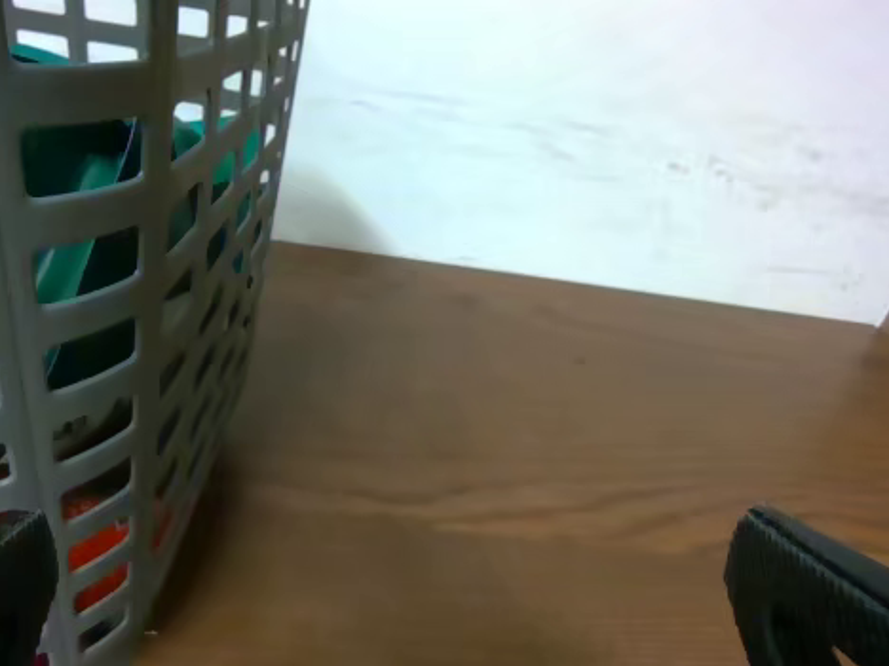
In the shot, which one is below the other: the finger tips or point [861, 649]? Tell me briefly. In the shot, point [861, 649] is below the finger tips.
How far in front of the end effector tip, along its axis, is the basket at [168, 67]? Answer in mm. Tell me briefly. I'd say 60 mm.
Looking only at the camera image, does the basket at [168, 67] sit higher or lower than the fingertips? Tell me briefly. In the camera image, the basket at [168, 67] appears higher than the fingertips.
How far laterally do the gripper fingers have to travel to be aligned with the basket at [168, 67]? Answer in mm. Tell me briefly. 46 mm to the left or so.
